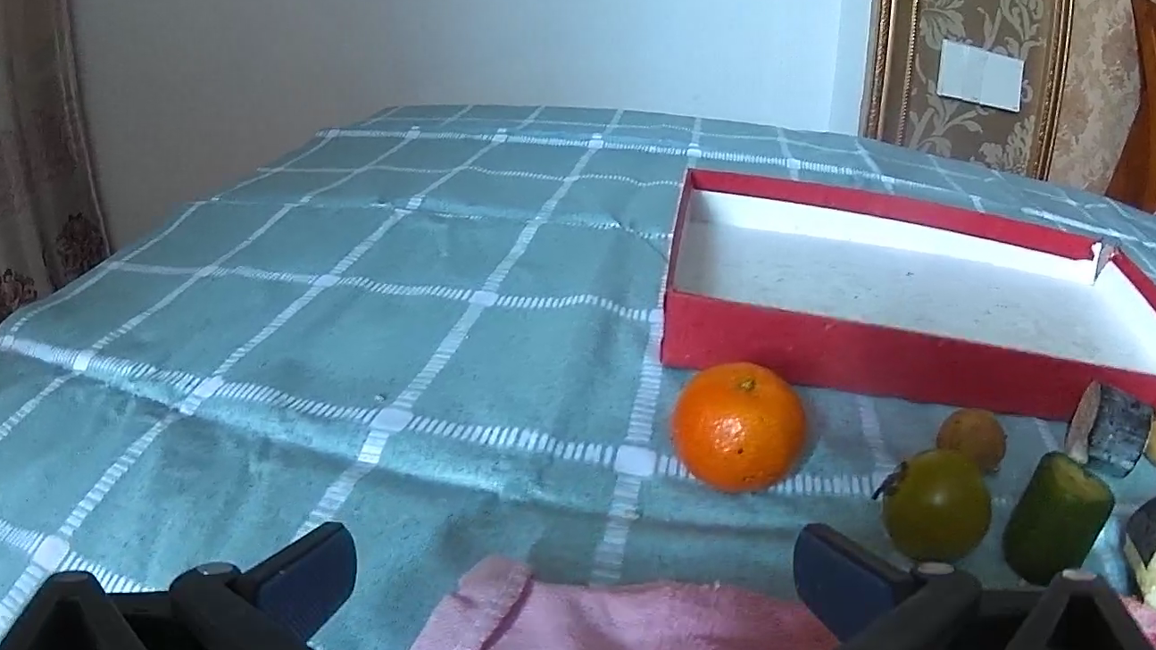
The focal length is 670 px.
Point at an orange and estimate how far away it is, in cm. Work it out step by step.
Pixel: (739, 424)
Edge pixels: (677, 400), (799, 454)
Apparent span = √((799 - 677)² + (454 - 400)²) = 133 px
True span ≈ 4.3 cm
Distance = focal length × true span / apparent span = 670 × 4.3 / 133 = 21.7 cm
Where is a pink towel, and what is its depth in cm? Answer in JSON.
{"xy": [511, 642], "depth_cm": 14.5}
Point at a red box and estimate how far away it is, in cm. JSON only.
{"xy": [859, 291], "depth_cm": 33.5}
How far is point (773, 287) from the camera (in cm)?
33.6
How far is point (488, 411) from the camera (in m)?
0.245
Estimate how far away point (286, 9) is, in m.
0.798
